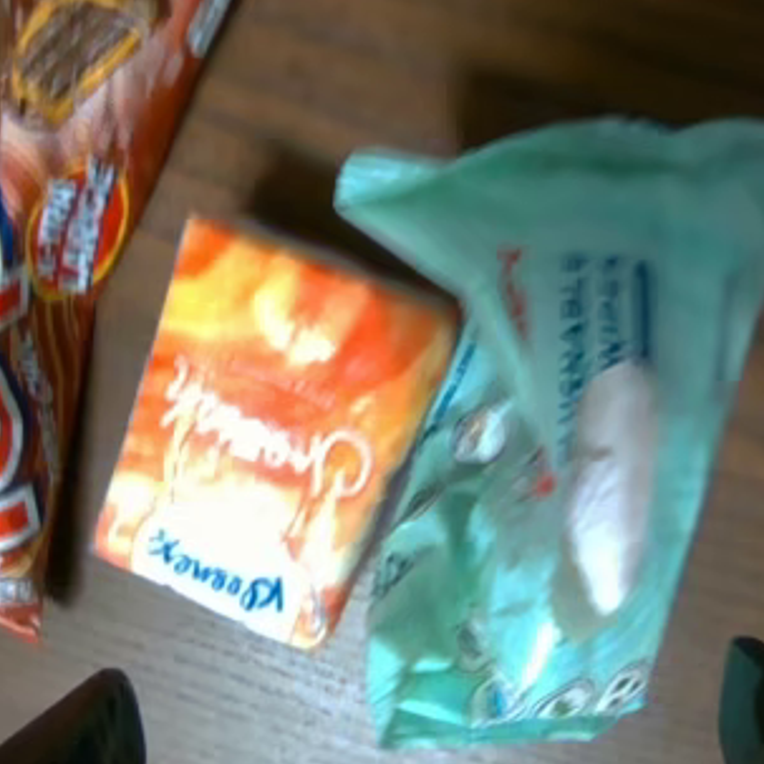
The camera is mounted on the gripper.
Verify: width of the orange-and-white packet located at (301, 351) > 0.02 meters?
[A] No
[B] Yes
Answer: [B] Yes
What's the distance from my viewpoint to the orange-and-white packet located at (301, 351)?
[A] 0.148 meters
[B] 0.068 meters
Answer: [A] 0.148 meters
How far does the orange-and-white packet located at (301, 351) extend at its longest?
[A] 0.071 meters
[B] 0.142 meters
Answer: [A] 0.071 meters
